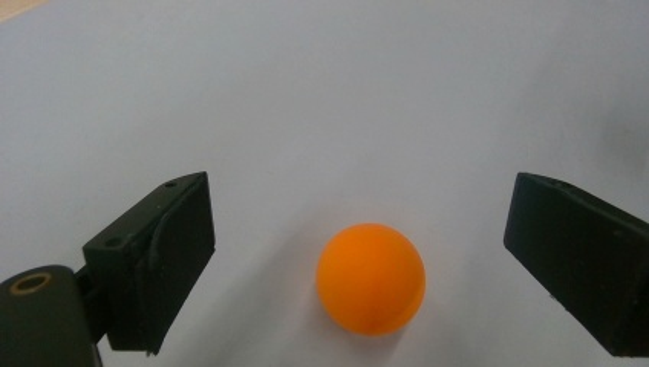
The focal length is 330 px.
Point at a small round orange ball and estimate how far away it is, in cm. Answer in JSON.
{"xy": [371, 279], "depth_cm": 10.9}
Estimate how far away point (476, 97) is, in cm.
20.4
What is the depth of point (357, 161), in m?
0.171
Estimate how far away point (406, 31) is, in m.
0.226
